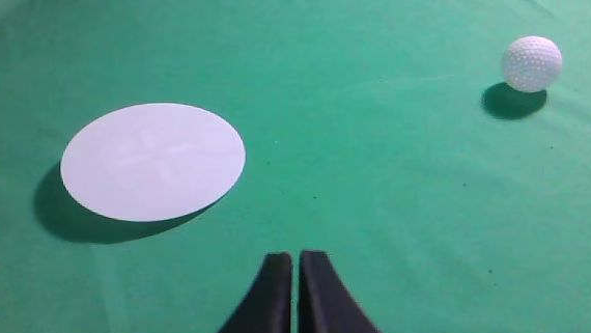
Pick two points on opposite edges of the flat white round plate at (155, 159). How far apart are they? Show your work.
Actual span: about 11.9 cm
Opposite edges: (60, 162), (244, 162)
Span in pixels = 244 - 60 = 184 px
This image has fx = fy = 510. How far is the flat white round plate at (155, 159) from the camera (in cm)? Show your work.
Distance = focal length * actual span / span in pixels = 510 * 11.9 / 184 = 33.0 cm
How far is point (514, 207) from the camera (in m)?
0.298
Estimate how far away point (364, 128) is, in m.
0.366
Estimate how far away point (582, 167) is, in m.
0.319
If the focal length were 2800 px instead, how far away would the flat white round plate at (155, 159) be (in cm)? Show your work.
Distance = focal length * actual span / span in pixels = 2800 * 11.9 / 184 = 181.1 cm
